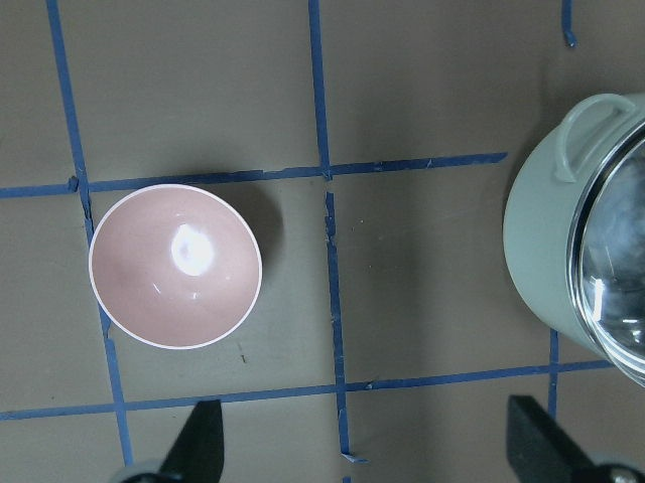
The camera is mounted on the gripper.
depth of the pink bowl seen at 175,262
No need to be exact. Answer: The pink bowl seen at 175,262 is at a depth of 46cm.
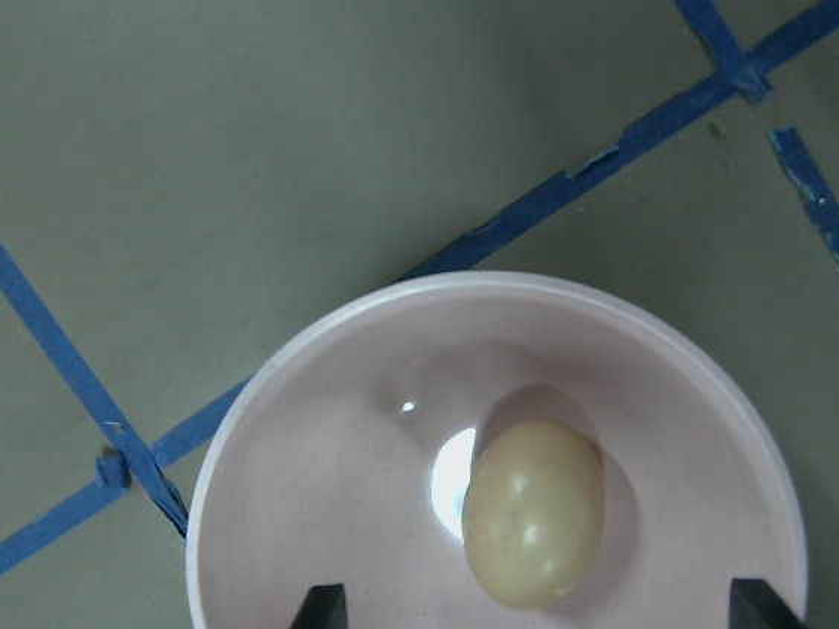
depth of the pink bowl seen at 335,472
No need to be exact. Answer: The pink bowl seen at 335,472 is at a depth of 21cm.
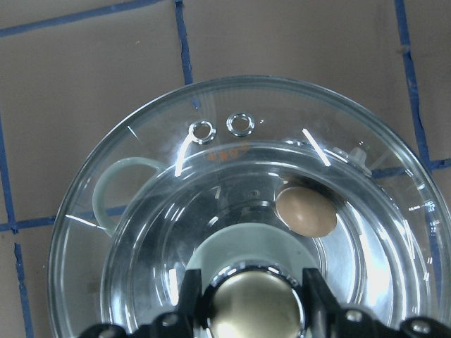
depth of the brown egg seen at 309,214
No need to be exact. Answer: The brown egg seen at 309,214 is at a depth of 25cm.
